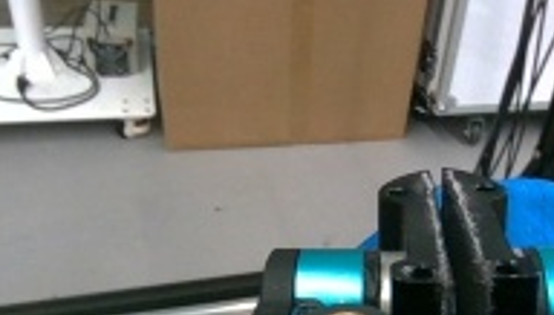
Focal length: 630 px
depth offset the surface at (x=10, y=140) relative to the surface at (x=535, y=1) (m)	0.91
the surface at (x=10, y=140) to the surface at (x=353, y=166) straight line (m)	0.98
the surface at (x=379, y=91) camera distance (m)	1.91
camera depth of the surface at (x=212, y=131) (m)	1.90
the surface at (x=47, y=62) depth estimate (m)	2.01
